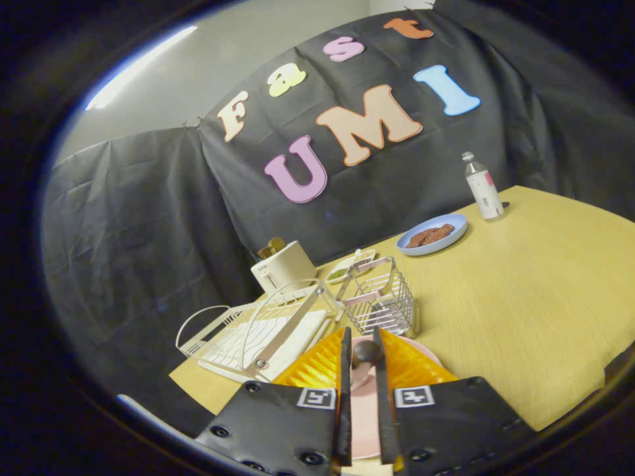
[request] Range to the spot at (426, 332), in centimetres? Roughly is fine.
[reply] approximately 21 centimetres
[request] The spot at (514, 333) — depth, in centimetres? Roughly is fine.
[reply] approximately 12 centimetres
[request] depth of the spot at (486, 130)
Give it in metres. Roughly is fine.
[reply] approximately 0.49 metres
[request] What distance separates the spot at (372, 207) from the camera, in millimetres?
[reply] approximately 841 millimetres
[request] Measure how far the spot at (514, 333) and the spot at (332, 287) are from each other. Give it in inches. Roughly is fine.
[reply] approximately 19 inches
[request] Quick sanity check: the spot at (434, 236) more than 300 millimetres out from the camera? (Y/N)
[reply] Y
